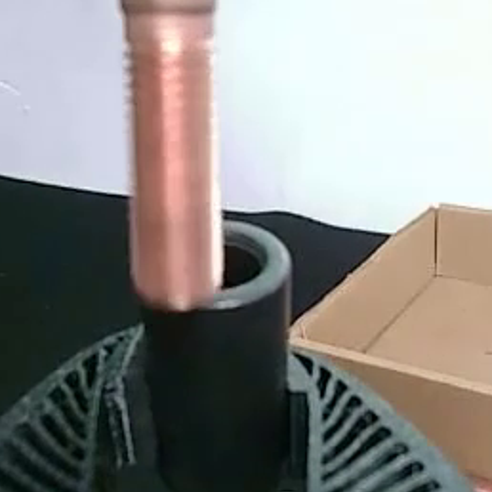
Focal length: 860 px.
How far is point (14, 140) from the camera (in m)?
0.68
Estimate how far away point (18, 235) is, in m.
0.57
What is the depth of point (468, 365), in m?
0.38
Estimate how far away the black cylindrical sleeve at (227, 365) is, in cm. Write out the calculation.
Real size: about 1.9 cm
Endpoints: (143, 364), (286, 367)
Apparent size = sqrt((286 - 143)^2 + (367 - 364)^2) = 143 px
Depth = focal length * real size / apparent size = 860 * 1.9 / 143 = 11.4 cm
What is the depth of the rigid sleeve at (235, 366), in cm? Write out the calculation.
Real size: about 1.9 cm
Endpoints: (143, 366), (287, 366)
Apparent size = 287 - 143 = 144 px
Depth = focal length * real size / apparent size = 860 * 1.9 / 144 = 11.3 cm
